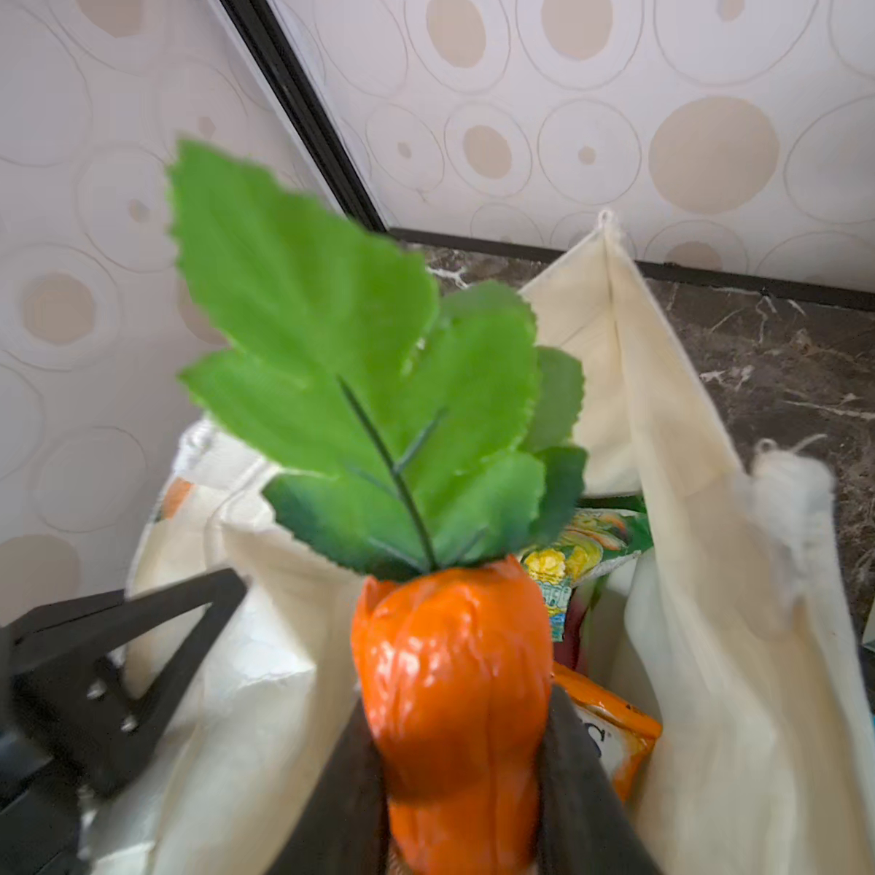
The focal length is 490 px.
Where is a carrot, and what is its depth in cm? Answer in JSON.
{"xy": [453, 645], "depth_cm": 6.9}
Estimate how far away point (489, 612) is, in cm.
7.1
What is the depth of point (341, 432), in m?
0.07
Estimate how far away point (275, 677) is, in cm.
24.0
